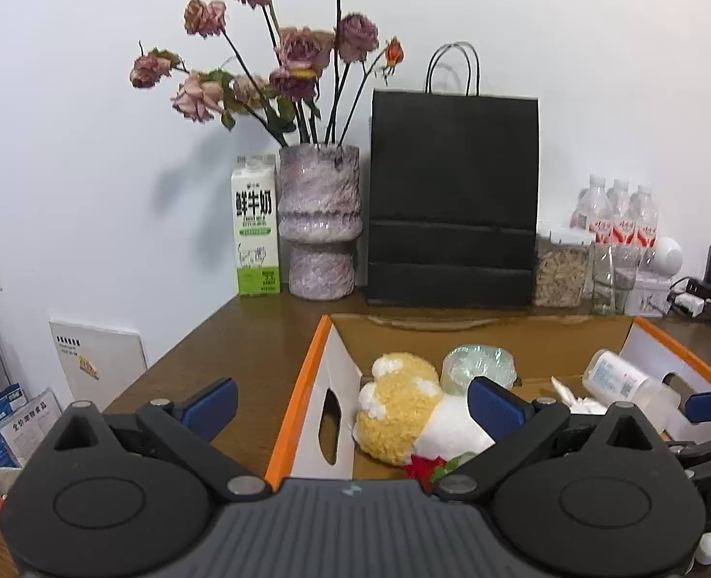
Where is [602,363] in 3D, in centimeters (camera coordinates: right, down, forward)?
(21.7, 6.5, 25.8)

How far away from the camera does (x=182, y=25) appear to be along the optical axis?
1.806ft

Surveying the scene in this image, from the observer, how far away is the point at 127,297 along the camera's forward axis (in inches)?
30.02

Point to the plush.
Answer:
(405,417)

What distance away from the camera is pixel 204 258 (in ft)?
2.30

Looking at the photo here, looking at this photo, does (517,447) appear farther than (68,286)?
No

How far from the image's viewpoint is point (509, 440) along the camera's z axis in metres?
0.07

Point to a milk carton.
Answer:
(255, 228)

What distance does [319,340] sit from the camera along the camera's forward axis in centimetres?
26.9

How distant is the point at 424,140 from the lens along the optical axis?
1.593 feet

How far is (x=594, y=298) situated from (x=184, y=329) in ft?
2.72

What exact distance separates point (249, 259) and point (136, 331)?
0.46 meters

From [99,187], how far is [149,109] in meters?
0.23

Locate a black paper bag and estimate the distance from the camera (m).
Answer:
(453, 199), 0.501 m

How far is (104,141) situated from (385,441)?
34.39 inches

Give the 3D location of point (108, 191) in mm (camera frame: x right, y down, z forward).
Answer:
(-584, -230, 687)

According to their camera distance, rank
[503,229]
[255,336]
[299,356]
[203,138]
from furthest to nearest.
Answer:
1. [203,138]
2. [503,229]
3. [255,336]
4. [299,356]

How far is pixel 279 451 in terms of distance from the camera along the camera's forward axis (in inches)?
6.06

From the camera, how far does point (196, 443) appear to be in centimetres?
7.2

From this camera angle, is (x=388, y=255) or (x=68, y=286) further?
(x=68, y=286)
